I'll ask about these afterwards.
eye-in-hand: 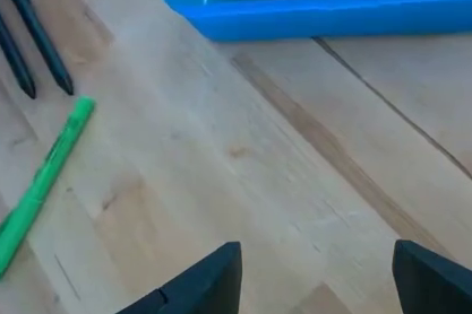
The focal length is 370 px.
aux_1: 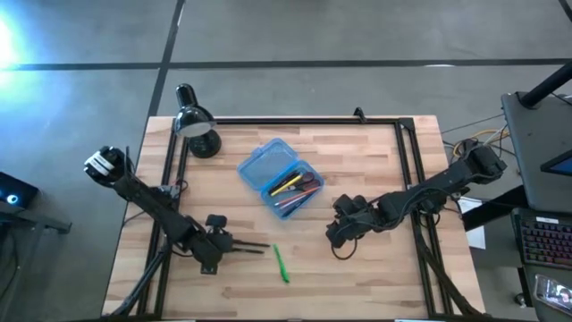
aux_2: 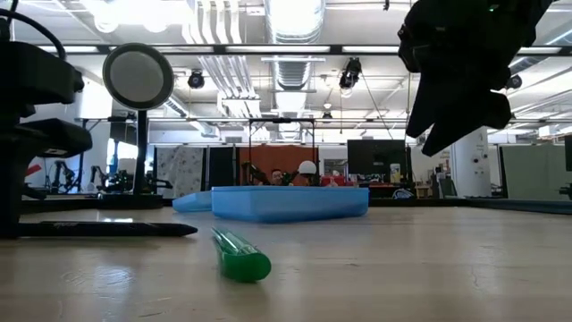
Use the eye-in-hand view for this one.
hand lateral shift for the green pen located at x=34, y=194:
Left: 0.177m
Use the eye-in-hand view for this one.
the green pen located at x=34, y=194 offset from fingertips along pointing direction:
0.126m
